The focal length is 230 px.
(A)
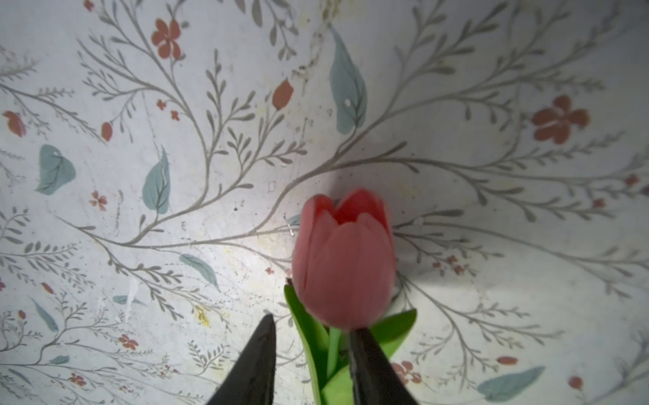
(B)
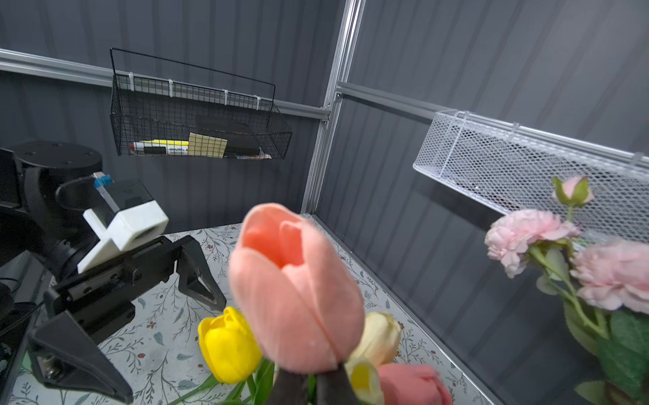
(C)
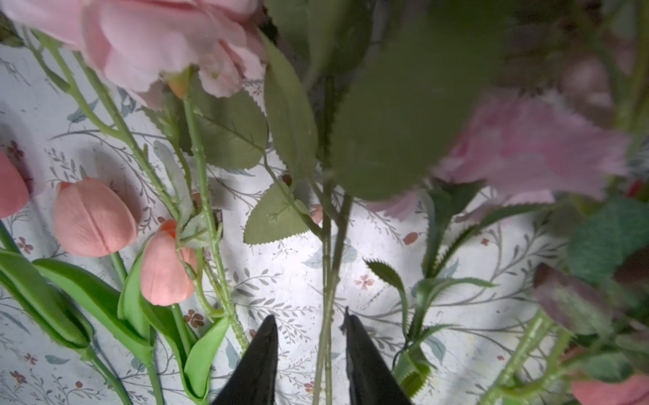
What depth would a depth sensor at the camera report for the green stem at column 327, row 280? 137 mm.
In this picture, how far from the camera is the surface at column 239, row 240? 144 mm.
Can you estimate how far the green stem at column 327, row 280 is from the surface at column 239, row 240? 59 mm.
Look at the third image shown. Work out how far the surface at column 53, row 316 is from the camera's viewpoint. 175 mm.
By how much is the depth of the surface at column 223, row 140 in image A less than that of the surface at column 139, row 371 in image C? 113 mm.
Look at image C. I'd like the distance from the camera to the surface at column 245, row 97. 115 mm.
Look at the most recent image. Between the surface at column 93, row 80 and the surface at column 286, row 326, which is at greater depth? The surface at column 286, row 326.
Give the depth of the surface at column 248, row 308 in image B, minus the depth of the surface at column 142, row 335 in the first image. -80 mm.
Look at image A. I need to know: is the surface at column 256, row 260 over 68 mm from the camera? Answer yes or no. Yes.
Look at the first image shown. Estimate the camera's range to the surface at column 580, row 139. 72 mm.
